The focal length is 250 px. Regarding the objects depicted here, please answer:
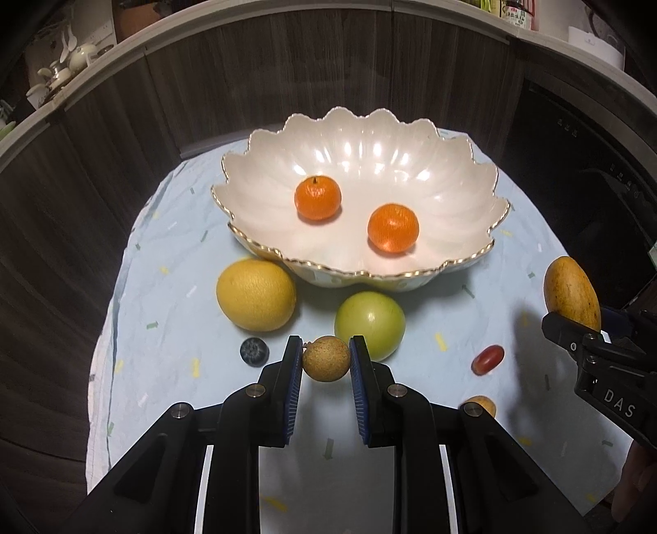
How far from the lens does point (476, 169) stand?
0.727 ft

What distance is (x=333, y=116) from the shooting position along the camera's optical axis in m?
0.29

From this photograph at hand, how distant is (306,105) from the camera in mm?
518

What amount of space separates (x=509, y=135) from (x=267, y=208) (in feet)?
2.54

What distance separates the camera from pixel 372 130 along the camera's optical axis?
297 mm

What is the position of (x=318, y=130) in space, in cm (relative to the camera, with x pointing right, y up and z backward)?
(-1.0, 20.0, -29.5)

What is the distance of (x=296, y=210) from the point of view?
264 millimetres

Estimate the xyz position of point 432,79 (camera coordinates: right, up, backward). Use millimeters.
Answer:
(275, 517, -452)

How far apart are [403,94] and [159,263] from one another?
2.149 ft

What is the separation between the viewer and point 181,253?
240 mm

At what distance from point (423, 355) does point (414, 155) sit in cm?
24.9

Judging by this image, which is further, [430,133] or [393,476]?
[430,133]

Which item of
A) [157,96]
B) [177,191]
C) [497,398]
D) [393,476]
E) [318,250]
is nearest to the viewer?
[393,476]

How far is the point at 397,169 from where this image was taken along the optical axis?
0.29 meters

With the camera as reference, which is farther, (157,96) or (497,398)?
(157,96)

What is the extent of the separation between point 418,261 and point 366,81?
0.53 metres

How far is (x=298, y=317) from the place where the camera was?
0.651 ft

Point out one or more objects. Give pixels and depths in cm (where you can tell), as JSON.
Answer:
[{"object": "yellow citrus", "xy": [256, 294], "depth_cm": 15.9}, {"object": "blueberry", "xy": [255, 351], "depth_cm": 17.3}, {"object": "small round tan longan", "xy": [326, 358], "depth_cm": 10.3}, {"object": "mango", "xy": [571, 294]}, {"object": "green apple", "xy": [369, 319], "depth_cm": 15.0}, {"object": "red grape", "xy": [487, 360], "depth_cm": 15.4}]
